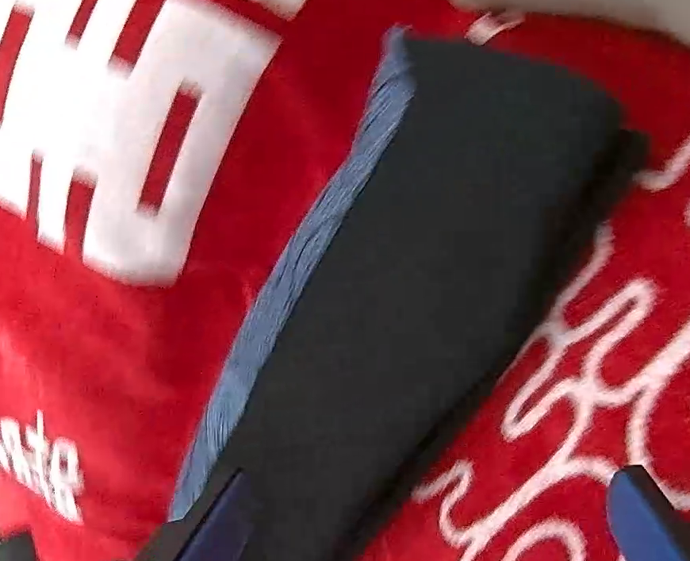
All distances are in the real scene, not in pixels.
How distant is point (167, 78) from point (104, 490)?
406 millimetres

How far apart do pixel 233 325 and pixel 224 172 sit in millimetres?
115

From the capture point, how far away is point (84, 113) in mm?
247

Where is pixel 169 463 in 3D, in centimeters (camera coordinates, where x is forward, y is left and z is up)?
(43.1, 17.8, -17.0)

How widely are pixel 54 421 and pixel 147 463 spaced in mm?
105

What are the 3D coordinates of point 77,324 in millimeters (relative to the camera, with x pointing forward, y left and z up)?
(324, 202, -26)

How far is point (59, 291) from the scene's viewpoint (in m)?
0.306

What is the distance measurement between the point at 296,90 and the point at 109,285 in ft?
0.589

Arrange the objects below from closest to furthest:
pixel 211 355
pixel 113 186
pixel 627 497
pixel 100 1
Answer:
1. pixel 627 497
2. pixel 100 1
3. pixel 113 186
4. pixel 211 355

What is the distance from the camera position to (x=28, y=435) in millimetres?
372

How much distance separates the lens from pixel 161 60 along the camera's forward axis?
0.240 metres

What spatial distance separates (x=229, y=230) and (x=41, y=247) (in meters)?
0.135

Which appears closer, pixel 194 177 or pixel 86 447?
pixel 194 177

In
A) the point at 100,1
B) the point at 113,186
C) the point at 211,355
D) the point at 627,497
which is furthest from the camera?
the point at 211,355

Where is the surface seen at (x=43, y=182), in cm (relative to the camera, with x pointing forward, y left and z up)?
(26.2, 19.4, 6.7)

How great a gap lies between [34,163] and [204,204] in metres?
0.119

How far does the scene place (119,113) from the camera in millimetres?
252

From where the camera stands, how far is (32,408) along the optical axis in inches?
13.97

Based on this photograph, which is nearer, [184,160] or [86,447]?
[184,160]

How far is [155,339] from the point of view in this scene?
352mm

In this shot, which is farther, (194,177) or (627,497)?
(194,177)

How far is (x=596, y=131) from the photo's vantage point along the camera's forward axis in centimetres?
12.4

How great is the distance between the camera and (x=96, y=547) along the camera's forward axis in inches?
19.49
